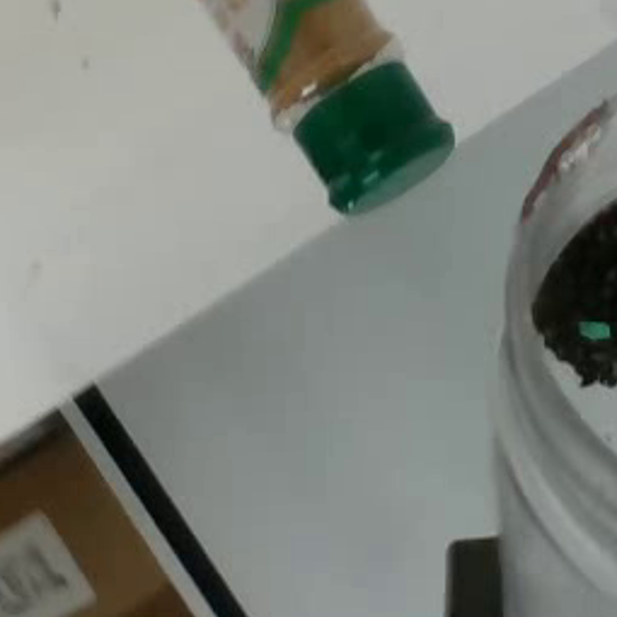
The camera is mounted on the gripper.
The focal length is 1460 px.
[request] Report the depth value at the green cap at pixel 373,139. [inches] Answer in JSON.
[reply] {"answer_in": 13.7}
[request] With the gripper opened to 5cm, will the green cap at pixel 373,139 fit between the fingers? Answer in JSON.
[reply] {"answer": true}
